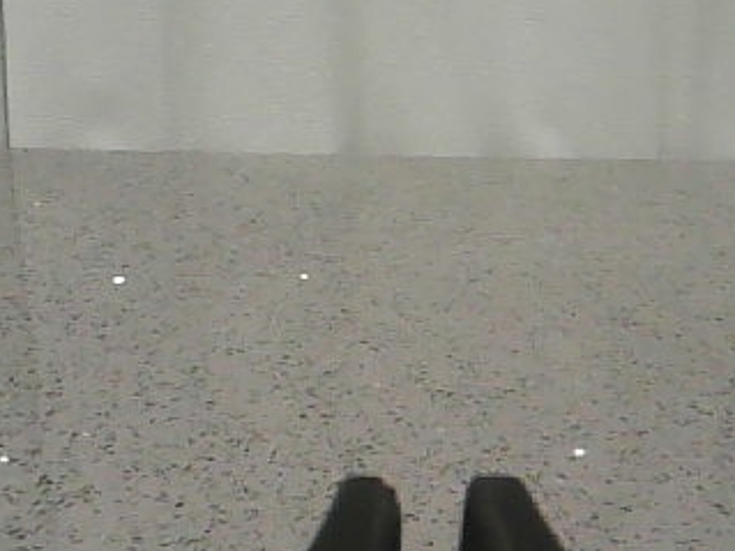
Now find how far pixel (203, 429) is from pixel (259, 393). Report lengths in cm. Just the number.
2.8
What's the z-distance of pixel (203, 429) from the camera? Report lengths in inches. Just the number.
13.7
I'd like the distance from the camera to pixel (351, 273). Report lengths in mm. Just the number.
470
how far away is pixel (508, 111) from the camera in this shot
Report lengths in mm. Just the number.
623
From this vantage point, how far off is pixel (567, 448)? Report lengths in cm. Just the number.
34.3
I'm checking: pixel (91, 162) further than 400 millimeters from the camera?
yes
